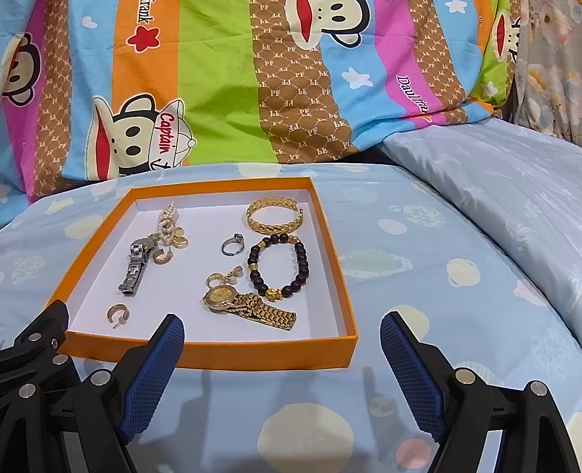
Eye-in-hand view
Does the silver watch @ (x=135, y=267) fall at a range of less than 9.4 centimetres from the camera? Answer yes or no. no
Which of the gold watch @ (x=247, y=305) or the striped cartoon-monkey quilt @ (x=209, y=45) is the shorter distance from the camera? the gold watch
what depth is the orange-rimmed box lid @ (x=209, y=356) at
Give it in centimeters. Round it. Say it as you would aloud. fourteen centimetres
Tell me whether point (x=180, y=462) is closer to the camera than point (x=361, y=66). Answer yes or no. yes
